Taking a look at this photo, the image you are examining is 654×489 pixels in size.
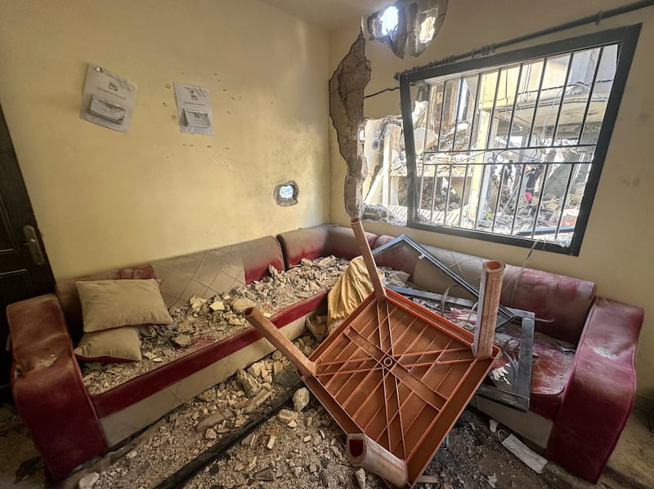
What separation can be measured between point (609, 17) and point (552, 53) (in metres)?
0.25

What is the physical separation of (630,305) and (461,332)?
113cm

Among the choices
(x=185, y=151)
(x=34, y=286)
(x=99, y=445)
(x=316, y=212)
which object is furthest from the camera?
(x=316, y=212)

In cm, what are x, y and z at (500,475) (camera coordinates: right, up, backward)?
(82, -110, -124)

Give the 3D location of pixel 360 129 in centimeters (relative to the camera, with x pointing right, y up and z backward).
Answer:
(35, 123, -279)

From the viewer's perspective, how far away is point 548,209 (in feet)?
9.12

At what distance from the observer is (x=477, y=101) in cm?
204

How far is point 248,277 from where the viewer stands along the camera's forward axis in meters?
2.31

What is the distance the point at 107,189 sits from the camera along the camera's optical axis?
174 centimetres

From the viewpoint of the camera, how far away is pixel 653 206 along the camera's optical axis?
1.48m

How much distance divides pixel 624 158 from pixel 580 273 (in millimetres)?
740

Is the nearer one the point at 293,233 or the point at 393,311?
the point at 393,311

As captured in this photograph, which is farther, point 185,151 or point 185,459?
point 185,151

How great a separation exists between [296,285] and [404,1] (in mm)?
2503

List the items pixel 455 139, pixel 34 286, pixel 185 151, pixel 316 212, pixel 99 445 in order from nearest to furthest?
pixel 99 445, pixel 34 286, pixel 185 151, pixel 455 139, pixel 316 212

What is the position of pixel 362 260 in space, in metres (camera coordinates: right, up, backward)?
(0.30, -0.14, -2.20)

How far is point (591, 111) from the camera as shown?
2076 mm

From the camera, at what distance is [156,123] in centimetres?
186

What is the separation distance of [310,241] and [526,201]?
2472 millimetres

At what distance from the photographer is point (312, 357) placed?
1466 mm

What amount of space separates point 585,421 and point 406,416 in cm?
78

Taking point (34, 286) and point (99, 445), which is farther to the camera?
point (34, 286)

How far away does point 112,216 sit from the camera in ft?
5.87
